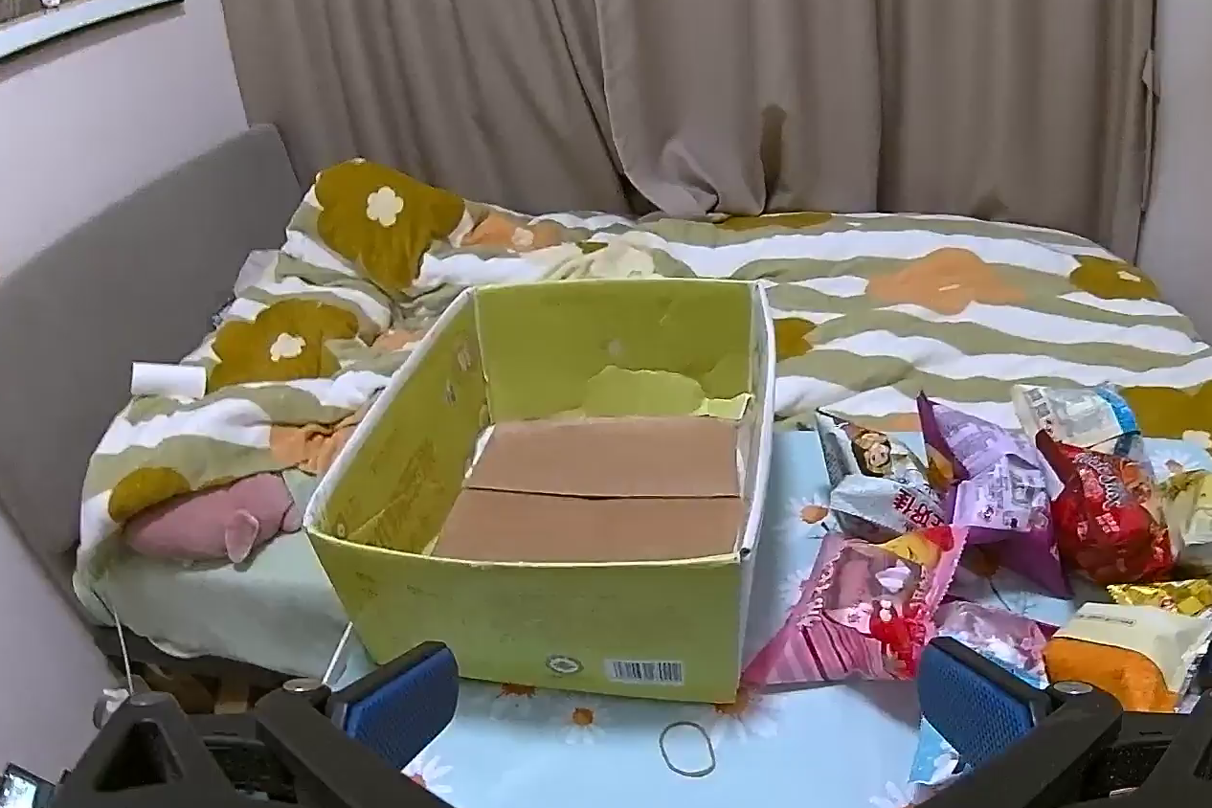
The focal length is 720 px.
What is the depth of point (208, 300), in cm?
118.3
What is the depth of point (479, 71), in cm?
136.8
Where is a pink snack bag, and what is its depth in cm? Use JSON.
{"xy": [861, 616], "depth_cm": 37.0}
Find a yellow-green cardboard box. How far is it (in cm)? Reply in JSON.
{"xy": [509, 352], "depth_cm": 58.7}
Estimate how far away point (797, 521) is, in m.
0.513
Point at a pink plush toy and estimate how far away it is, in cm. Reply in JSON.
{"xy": [228, 521], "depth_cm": 80.7}
